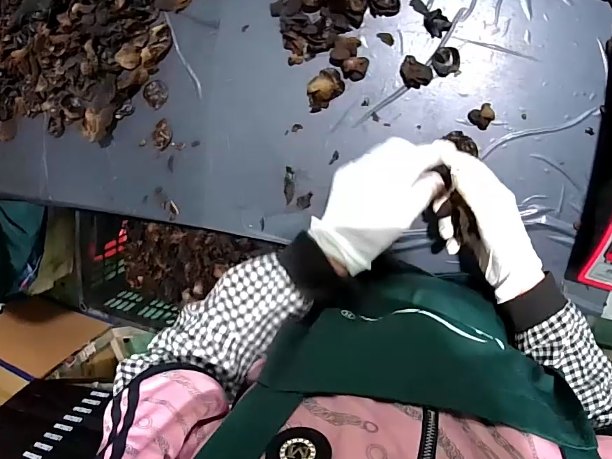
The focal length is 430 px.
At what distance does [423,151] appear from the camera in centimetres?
39.2

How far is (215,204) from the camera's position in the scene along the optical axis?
21.44 inches

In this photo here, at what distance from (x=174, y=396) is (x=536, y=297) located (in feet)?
1.071

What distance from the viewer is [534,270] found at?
366mm

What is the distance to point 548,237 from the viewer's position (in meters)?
0.468

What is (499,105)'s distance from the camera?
1.450 ft

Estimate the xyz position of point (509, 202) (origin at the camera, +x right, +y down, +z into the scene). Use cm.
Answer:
(19.8, -3.0, 38.4)

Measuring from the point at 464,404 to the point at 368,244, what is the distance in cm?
17.5

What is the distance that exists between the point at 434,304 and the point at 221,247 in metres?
0.571

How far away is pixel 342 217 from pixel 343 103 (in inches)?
6.44

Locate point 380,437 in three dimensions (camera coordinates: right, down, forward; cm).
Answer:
(4.1, 10.8, 20.4)

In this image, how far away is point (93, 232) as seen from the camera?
0.922 meters

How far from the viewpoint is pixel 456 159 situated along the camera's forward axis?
40.3 cm

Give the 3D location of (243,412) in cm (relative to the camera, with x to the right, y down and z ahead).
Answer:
(-3.5, 10.4, 22.6)

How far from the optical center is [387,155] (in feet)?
1.259

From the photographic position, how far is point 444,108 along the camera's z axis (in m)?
0.456
